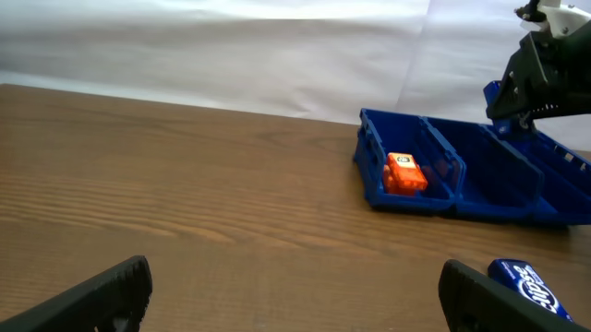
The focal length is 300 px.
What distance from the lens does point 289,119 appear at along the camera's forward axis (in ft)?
2.005

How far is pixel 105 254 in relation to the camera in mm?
282

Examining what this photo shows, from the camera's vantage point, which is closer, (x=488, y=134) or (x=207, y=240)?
(x=207, y=240)

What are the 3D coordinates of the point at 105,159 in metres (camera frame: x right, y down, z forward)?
(-0.257, -0.011, 0.418)

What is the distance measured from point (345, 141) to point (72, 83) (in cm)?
56.2

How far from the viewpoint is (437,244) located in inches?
13.72

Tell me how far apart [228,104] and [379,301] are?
0.470 m

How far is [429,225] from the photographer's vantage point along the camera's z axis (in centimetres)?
37.7

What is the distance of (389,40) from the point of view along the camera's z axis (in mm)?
540

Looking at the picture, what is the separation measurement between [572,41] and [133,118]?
0.597 m

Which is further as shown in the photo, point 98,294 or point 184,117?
point 184,117

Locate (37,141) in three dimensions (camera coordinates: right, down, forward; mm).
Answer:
(-368, -37, 433)

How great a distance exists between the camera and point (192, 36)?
55.1 centimetres

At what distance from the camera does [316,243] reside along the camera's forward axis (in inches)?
12.89

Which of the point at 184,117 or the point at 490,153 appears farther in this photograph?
the point at 184,117

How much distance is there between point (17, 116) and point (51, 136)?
10.1 centimetres

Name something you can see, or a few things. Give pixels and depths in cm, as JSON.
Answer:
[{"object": "orange box", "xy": [405, 173], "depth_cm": 39.2}, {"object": "tray", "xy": [416, 202], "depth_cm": 36.6}, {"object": "blue packet", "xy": [528, 278], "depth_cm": 28.6}]

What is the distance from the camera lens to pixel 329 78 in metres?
0.579
